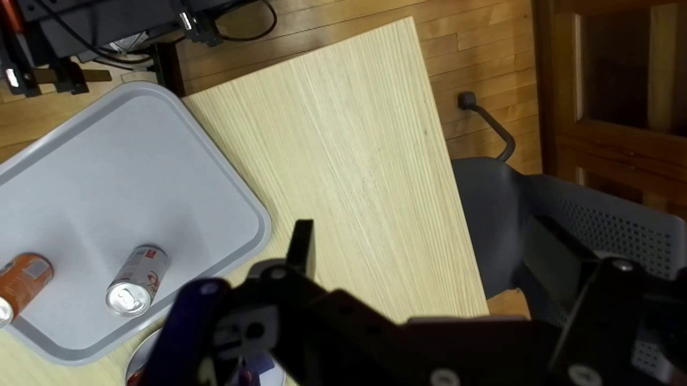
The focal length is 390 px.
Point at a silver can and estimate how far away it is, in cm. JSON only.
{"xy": [143, 273], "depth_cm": 52.7}
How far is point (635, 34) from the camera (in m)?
1.166
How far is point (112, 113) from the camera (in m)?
0.533
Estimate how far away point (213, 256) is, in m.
0.624
